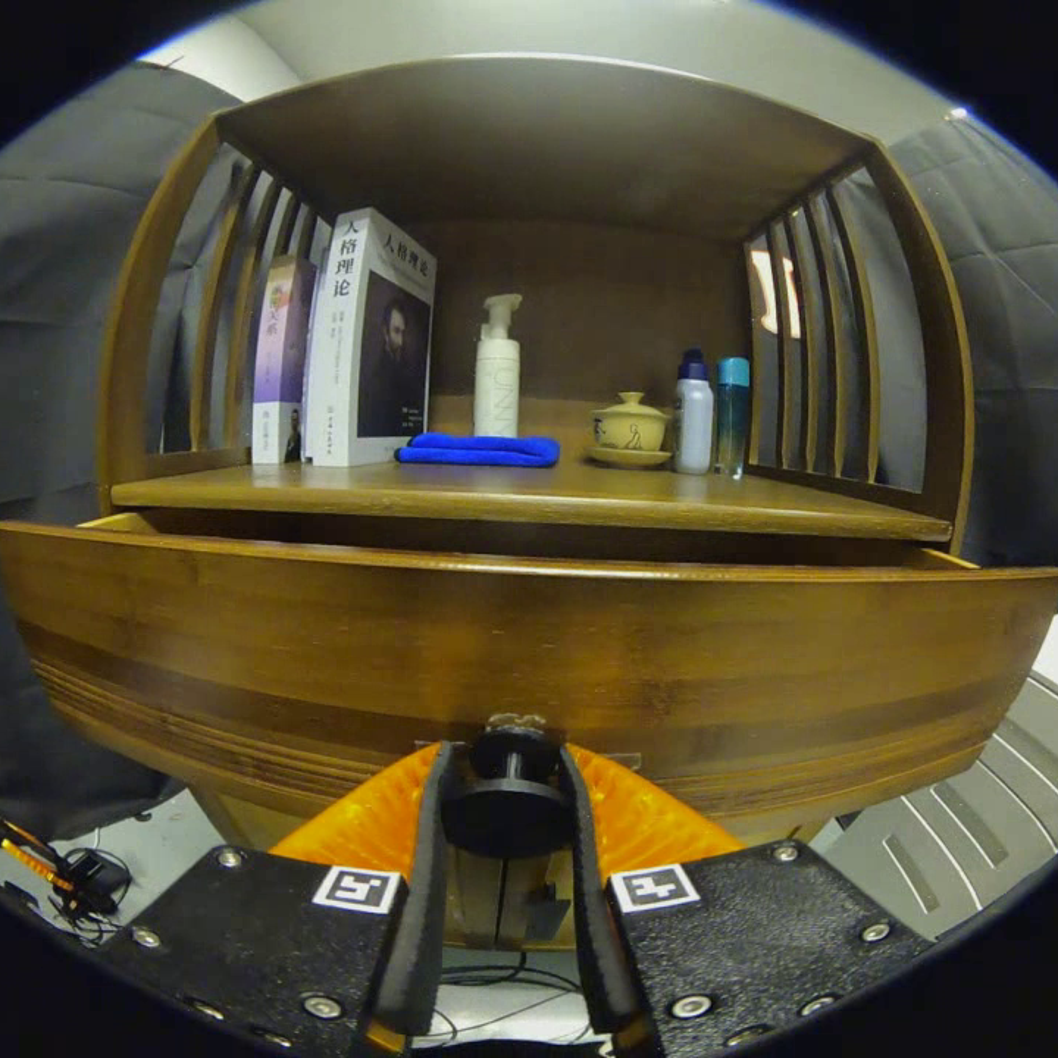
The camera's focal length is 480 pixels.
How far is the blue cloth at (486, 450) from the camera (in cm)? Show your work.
Physical span: about 13.3 cm
Endpoints: (401, 448), (559, 452)
Apparent span = sqrt((559 - 401)^2 + (452 - 448)^2) = 158 px
Depth = focal length * physical span / apparent span = 480 * 13.3 / 158 = 40.4 cm
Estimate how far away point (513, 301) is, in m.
0.404
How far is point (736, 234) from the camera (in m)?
0.406
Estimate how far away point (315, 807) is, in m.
0.142
